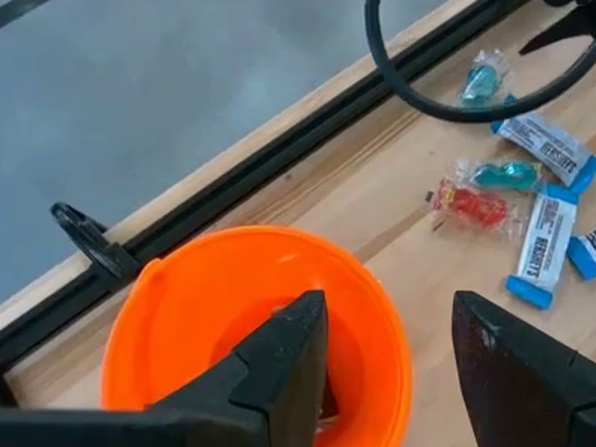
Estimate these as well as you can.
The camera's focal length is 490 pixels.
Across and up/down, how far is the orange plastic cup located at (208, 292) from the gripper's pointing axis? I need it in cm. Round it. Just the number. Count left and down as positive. [9, 7]
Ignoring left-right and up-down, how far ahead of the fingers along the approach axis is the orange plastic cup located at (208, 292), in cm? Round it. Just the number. 14
